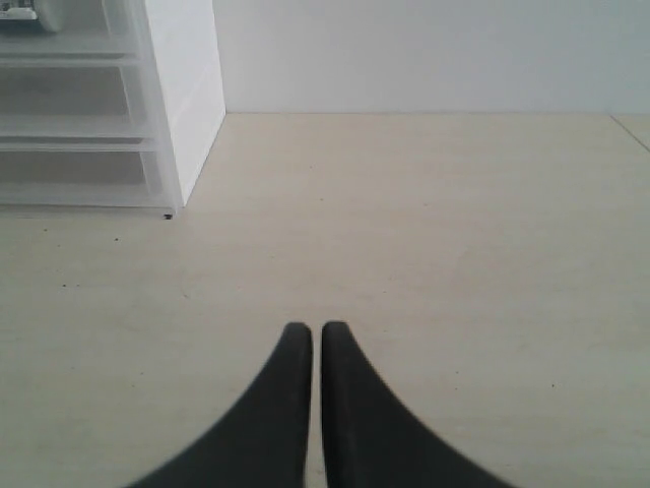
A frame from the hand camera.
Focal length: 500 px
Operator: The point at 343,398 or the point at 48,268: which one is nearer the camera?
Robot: The point at 343,398.
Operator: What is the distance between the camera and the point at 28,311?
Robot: 37.3 centimetres.
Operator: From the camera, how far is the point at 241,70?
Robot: 63.5 centimetres.
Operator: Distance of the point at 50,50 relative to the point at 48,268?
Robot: 17.3 centimetres.
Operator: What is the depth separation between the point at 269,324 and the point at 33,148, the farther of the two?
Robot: 8.0 centimetres.
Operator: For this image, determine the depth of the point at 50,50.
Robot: 39.5 centimetres.
